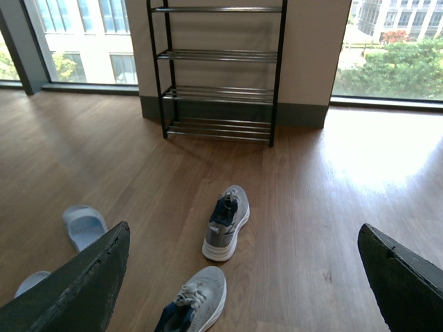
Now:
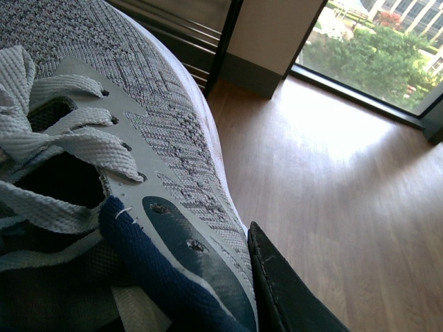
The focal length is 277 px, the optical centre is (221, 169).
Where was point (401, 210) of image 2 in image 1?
out of view
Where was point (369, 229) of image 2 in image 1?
out of view
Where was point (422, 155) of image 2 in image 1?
out of view
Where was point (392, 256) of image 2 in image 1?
out of view
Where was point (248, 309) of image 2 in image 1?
on the gripper
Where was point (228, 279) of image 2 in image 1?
on the gripper
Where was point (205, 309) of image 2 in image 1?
on the gripper
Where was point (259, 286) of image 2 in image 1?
on the gripper
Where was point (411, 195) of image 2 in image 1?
out of view
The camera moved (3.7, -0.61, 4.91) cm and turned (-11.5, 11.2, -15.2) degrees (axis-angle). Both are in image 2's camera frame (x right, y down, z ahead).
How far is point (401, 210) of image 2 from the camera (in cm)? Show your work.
Same point in image 1: out of view, so can't triangulate
Estimated depth ≈ 94.7 cm
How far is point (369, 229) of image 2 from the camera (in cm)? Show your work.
Same point in image 1: out of view, so can't triangulate
Estimated depth ≈ 82.7 cm
